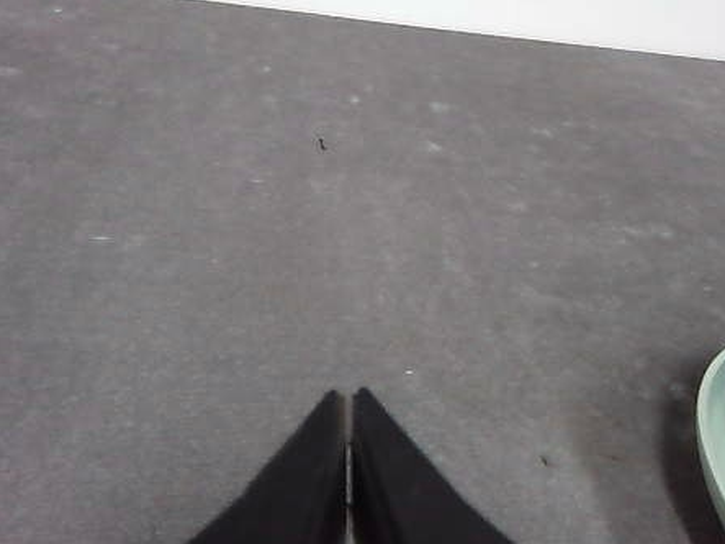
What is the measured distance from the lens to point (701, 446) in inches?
10.58

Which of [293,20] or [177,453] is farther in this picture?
[293,20]

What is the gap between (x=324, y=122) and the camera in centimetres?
50.1

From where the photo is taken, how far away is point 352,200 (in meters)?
0.421

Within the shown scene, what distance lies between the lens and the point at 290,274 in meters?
0.356

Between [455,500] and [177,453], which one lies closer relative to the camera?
[455,500]

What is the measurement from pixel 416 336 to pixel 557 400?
0.212 feet

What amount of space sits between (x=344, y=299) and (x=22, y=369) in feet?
0.455

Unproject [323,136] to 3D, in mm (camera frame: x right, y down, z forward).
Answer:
(-26, -89, 484)

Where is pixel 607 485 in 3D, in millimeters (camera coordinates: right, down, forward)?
(90, 79, 281)

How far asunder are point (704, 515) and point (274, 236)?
0.224 metres

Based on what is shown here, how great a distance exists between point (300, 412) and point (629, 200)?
0.288 meters

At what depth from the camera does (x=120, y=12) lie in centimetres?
61.3

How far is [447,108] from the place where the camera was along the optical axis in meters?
0.553

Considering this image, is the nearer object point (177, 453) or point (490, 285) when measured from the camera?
point (177, 453)

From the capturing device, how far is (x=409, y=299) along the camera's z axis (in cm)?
35.4

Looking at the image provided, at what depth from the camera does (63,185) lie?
0.388 metres

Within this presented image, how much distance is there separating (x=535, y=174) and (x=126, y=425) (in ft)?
1.040

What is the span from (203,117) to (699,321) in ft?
1.037

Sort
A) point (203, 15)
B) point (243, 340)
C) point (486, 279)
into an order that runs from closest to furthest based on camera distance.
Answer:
point (243, 340) < point (486, 279) < point (203, 15)

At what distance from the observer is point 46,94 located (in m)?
0.468

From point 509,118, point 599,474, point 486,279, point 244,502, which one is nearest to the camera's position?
point 244,502

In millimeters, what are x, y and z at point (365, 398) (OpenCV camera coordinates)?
(1, 20, 121)
